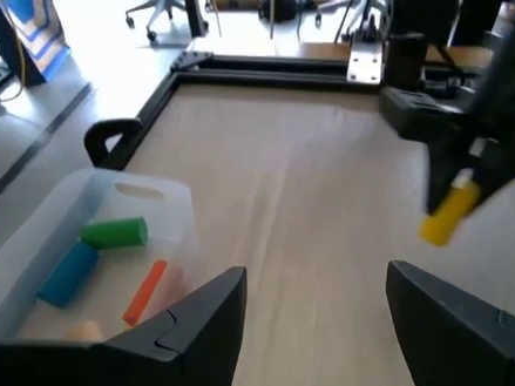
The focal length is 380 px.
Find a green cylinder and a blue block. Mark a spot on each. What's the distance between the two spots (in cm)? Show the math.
Green cylinder: at (114, 234), depth ≈ 38.4 cm
Blue block: at (67, 279), depth ≈ 35.8 cm
Difference across the image ≈ 5.4 cm
Depth difference = 38.4 - 35.8 = 2.6 cm
Straight-line distance = √(difference across the image² + depth difference²) = √(5.4² + 2.6²) = 6.0 cm
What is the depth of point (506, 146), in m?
0.26
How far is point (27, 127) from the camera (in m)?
2.12
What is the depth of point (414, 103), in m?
0.26
